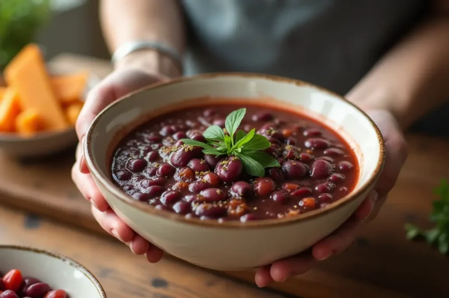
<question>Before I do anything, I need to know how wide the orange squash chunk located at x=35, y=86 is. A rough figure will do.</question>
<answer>34 mm</answer>
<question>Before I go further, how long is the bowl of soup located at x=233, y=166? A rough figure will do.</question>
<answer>199 mm</answer>
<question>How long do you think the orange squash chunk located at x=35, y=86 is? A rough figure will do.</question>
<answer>86 mm</answer>
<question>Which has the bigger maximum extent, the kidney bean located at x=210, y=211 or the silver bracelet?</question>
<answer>the silver bracelet</answer>
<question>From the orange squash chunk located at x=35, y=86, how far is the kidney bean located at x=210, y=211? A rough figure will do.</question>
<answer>365 mm</answer>
